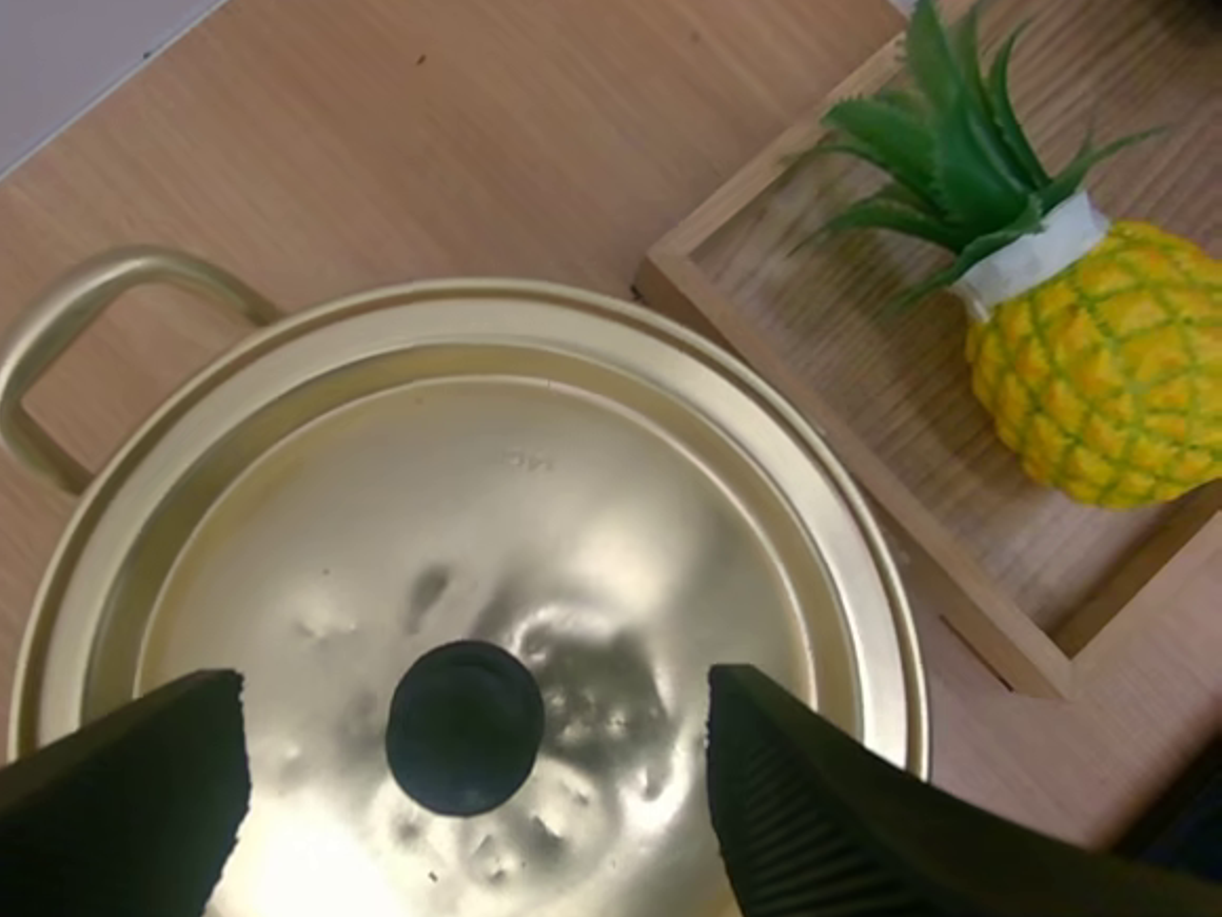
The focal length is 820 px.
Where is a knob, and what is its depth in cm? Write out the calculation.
Pixel: (466, 726)
Endpoints: (465, 641), (465, 816)
Size in pixels = 816 - 641 = 175 px
Physical size: about 3.0 cm
Distance from the camera = focal length * physical size / size in pixels = 820 * 3.0 / 175 = 14.1 cm
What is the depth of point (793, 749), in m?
0.09
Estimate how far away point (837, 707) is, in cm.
16.1
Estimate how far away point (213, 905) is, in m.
0.16
